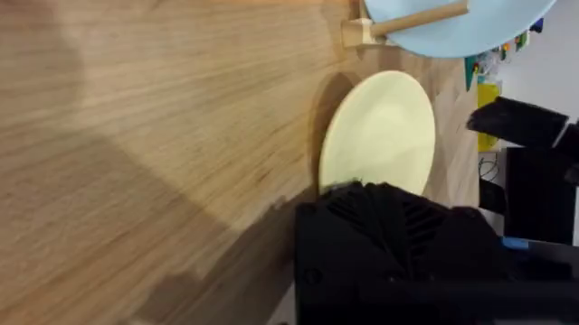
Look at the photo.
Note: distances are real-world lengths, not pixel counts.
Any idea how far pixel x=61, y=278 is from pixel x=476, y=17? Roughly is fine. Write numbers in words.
Twenty-four centimetres
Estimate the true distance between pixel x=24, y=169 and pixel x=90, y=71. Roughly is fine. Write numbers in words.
Three centimetres
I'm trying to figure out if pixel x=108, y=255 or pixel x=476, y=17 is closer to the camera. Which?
Pixel x=108, y=255
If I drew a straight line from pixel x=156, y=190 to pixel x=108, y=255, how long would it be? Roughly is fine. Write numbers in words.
Two centimetres
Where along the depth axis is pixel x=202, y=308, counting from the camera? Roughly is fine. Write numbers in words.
Twelve centimetres
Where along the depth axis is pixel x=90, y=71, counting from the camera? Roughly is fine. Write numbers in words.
Nine centimetres
